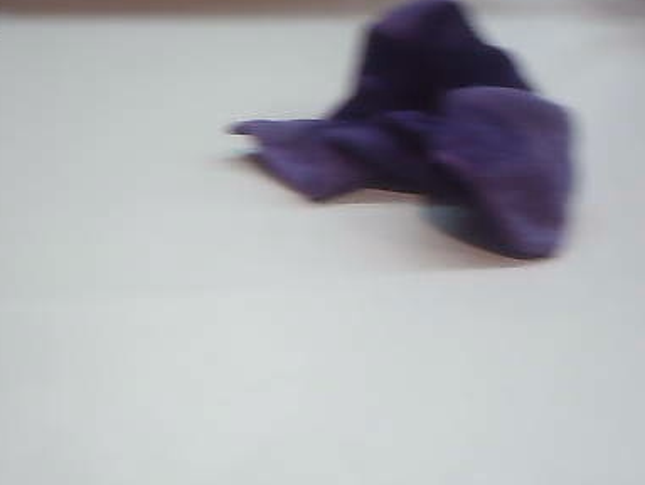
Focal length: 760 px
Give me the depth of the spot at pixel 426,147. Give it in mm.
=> 402
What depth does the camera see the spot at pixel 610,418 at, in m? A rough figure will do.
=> 0.29
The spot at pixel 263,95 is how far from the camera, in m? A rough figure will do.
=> 0.52
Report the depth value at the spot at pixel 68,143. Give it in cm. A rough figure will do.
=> 45
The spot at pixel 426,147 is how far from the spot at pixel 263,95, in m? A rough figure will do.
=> 0.16
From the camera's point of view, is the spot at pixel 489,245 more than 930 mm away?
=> no
